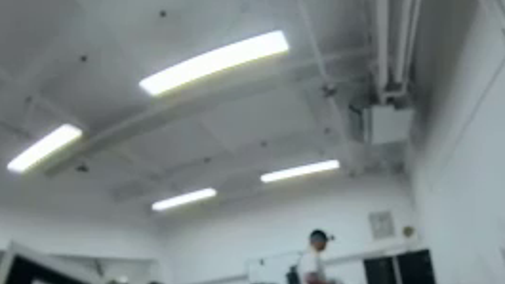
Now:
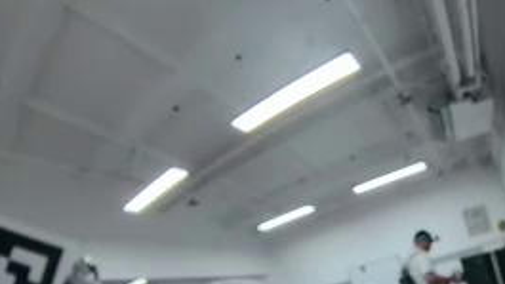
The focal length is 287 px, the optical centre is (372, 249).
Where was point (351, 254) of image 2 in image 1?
[249, 246]
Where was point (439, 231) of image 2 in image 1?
[338, 231]
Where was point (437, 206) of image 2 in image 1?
[344, 207]
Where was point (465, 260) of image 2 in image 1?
[368, 261]
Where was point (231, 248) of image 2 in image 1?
[120, 225]
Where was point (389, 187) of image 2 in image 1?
[298, 181]
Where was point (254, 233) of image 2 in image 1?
[147, 211]
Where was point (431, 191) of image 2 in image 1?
[340, 191]
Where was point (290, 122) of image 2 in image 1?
[204, 95]
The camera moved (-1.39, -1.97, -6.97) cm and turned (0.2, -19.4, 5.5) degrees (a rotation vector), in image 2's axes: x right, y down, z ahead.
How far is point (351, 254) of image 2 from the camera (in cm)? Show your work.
Same point in image 1: (249, 246)
Lens distortion: too large to triangulate
Depth by eye ≈ 587.9 cm
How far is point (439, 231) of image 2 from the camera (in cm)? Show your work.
Same point in image 1: (338, 231)
Lens distortion: small
With the camera's turn undone = (338, 231) rotated by (-0.2, 19.4, -5.5) degrees = (435, 230)
Shift in x = 435 - 439 = -4 px, too small to triangulate
Depth by eye ≈ 538.0 cm
